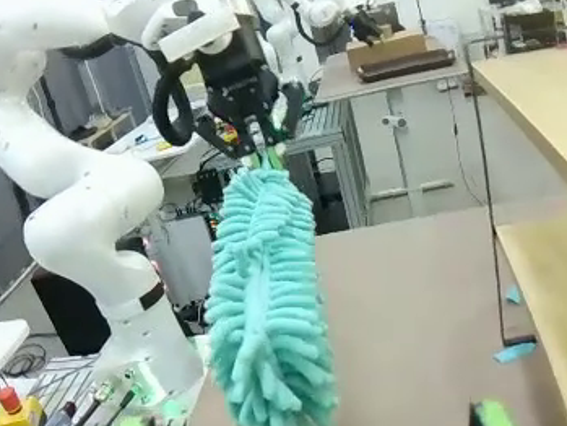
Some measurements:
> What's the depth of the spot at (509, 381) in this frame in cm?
Approximately 60.6 cm.
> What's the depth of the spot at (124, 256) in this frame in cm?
Approximately 91.7 cm.
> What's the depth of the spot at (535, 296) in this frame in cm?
Approximately 44.2 cm.
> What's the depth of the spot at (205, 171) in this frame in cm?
Approximately 189.5 cm.
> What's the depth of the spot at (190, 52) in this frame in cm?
Approximately 58.6 cm.
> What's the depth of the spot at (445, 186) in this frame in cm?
Approximately 339.1 cm.
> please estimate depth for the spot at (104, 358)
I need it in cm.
Approximately 99.2 cm.
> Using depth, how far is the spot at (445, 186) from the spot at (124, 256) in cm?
Approximately 276.3 cm.
